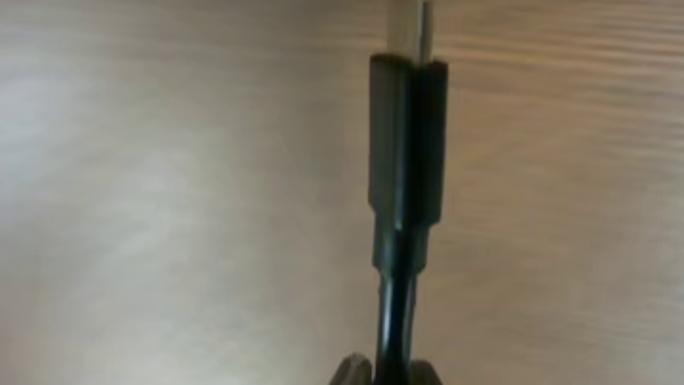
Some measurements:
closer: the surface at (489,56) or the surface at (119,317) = surface at (489,56)
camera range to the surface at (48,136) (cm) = 16.0
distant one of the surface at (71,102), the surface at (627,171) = surface at (71,102)
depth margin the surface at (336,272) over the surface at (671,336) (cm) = 2.2
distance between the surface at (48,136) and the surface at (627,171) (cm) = 13.5
